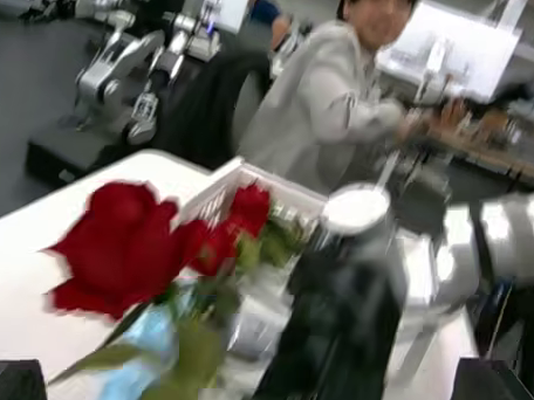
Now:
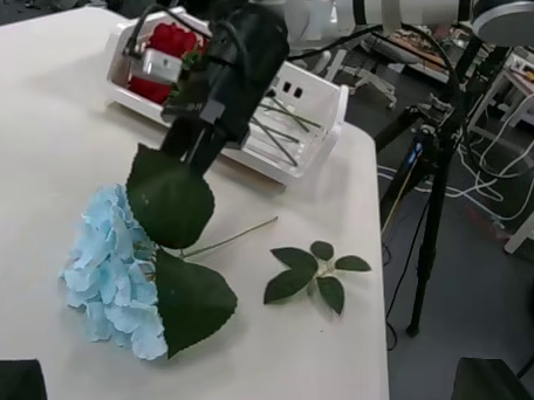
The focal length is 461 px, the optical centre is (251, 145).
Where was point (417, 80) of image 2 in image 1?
[469, 169]
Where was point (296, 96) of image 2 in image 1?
hidden
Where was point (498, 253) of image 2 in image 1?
out of view
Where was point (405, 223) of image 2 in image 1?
hidden
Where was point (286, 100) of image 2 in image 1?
hidden
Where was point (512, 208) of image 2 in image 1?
out of view
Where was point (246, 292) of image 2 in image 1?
out of view
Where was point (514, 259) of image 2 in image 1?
out of view
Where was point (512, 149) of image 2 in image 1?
out of view
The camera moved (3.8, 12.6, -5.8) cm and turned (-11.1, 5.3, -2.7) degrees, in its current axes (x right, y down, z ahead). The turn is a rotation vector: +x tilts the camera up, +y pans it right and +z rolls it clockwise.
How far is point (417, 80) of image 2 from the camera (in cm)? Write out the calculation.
Same point in image 1: (469, 169)
Lens distortion: small
Corrected for the turn = (469, 169) rotated by (11.1, -5.3, 2.7) degrees = (421, 89)
Parallax in y = 89 - 80 = 9 px, too small to triangulate
Depth by eye ~ 525.7 cm
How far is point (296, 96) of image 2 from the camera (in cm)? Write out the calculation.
Same point in image 1: hidden, so can't triangulate
Depth by eye ~ 89.7 cm
